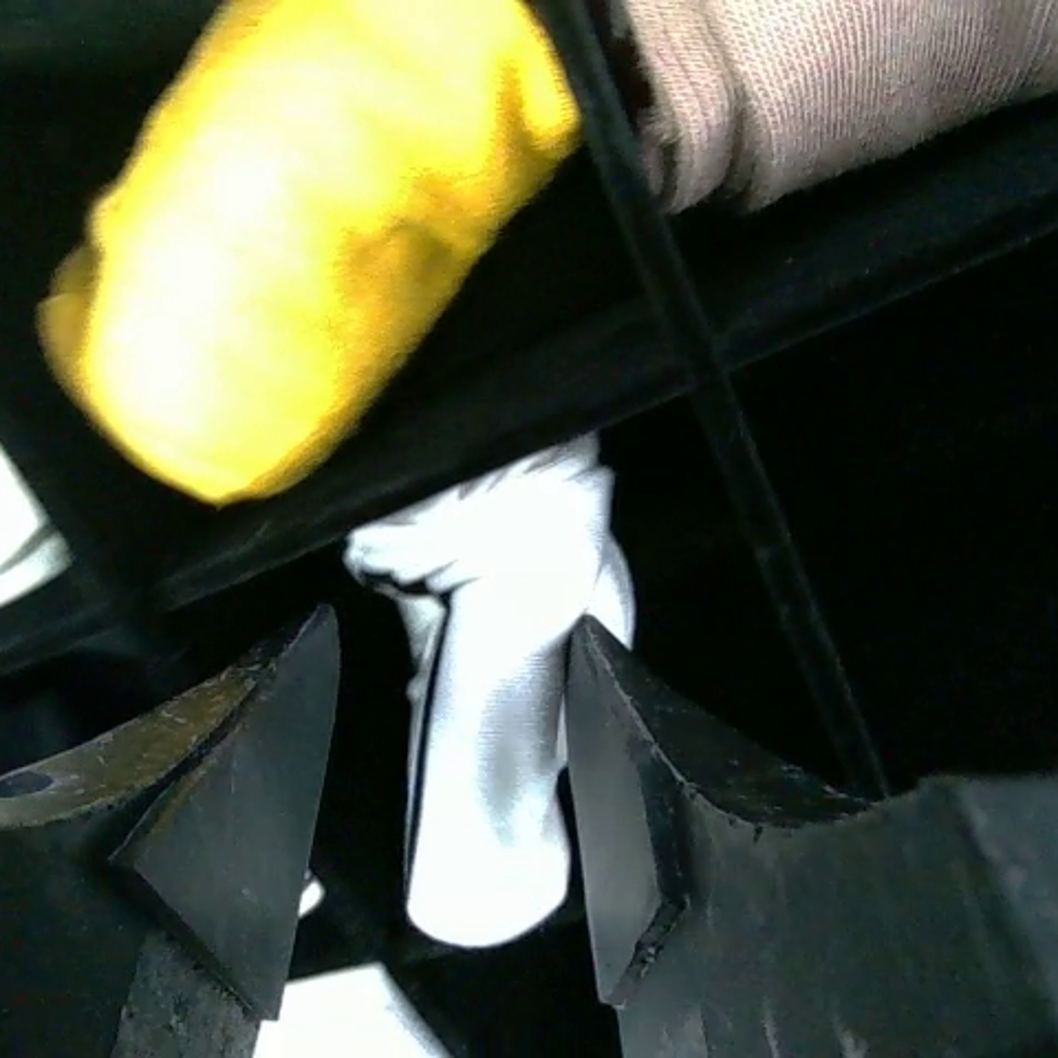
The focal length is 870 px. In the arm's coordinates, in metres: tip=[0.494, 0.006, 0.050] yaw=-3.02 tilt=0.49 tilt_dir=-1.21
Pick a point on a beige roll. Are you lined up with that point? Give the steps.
Beige roll: at (858, 76)
Where the gripper would land: (447, 632)
Error right in the image ≈ 0.052 m
Error up in the image ≈ 0.084 m
Image right, in the arm's axes = (cos(yaw), sin(yaw)) = (cos(-3.02), sin(-3.02)) = (-0.993, -0.121)
Image up, in the arm's axes = (-sin(yaw), cos(yaw)) = (0.121, -0.993)
Move = error right × image right + error up × image up = 0.052 × (-0.993, -0.121) + 0.084 × (0.121, -0.993) = (-0.041, -0.090) m
New position = tip + move = (0.494, 0.006) + (-0.041, -0.090) = (0.453, -0.084) m
Distance to move = √((-0.041)² + (-0.090)²) = 0.099 m
Lined up (within 0.02 m)? 0.099 ≥ 0.02, so no
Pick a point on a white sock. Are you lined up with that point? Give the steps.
White sock: at (494, 752)
Where the gripper would land: (447, 632)
Error right in the image ≈ 0.009 m
Error up in the image ≈ -0.013 m
Image right, in the arm's axes = (cos(yaw), sin(yaw)) = (cos(-3.02), sin(-3.02)) = (-0.993, -0.121)
Image up, in the arm's axes = (-sin(yaw), cos(yaw)) = (0.121, -0.993)
Move = error right × image right + error up × image up = 0.009 × (-0.993, -0.121) + (-0.013) × (0.121, -0.993) = (-0.011, 0.012) m
New position = tip + move = (0.494, 0.006) + (-0.011, 0.012) = (0.483, 0.018) m
Distance to move = √((-0.011)² + 0.012²) = 0.016 m
Lined up (within 0.02 m)? 0.016 < 0.02, so yes
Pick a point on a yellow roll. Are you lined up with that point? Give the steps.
Yellow roll: at (309, 221)
Where the gripper would land: (447, 632)
Error right in the image ≈ -0.015 m
Error up in the image ≈ 0.067 m
Image right, in the arm's axes = (cos(yaw), sin(yaw)) = (cos(-3.02), sin(-3.02)) = (-0.993, -0.121)
Image up, in the arm's axes = (-sin(yaw), cos(yaw)) = (0.121, -0.993)
Move = error right × image right + error up × image up = -0.015 × (-0.993, -0.121) + 0.067 × (0.121, -0.993) = (0.023, -0.065) m
New position = tip + move = (0.494, 0.006) + (0.023, -0.065) = (0.517, -0.059) m
Distance to move = √(0.023² + (-0.065)²) = 0.069 m
Lined up (within 0.02 m)? 0.069 ≥ 0.02, so no
